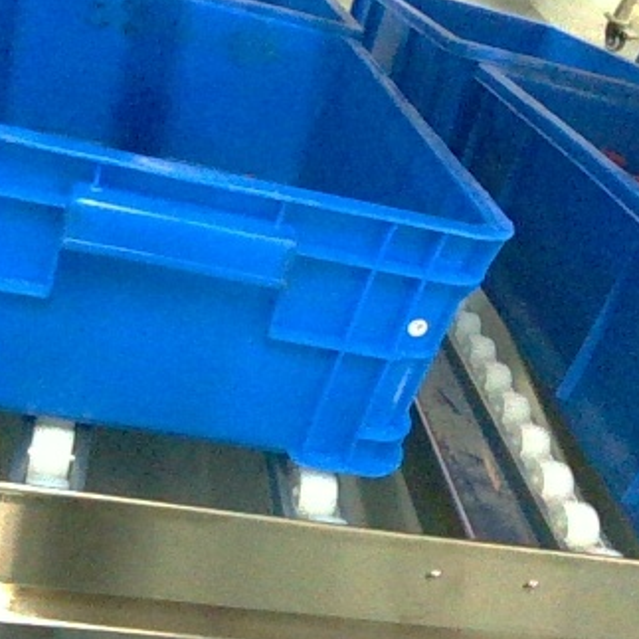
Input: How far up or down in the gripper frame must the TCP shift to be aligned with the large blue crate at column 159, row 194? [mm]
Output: Go 80 millimetres down.
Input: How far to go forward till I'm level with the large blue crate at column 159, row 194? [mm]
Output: 239 millimetres more.
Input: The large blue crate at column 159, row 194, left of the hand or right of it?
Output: From what I can see, left.
